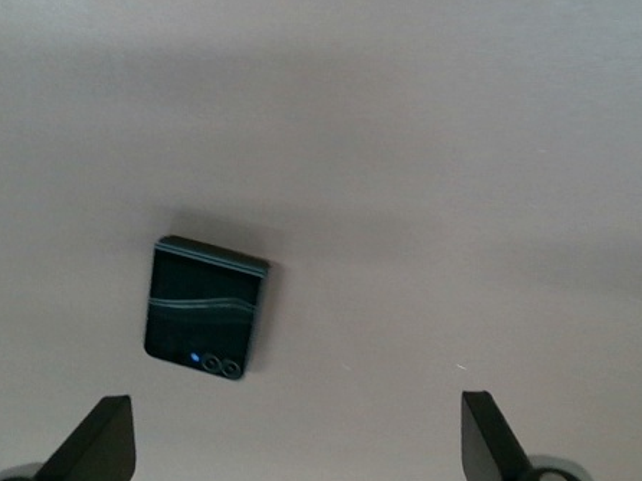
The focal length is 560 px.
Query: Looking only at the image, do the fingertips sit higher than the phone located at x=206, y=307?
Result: No.
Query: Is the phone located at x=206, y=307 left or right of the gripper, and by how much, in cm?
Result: left: 6.7
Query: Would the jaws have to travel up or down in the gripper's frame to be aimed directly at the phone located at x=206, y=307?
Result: down
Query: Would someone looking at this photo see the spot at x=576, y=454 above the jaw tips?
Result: No.
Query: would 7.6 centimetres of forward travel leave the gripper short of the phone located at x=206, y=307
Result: Yes.
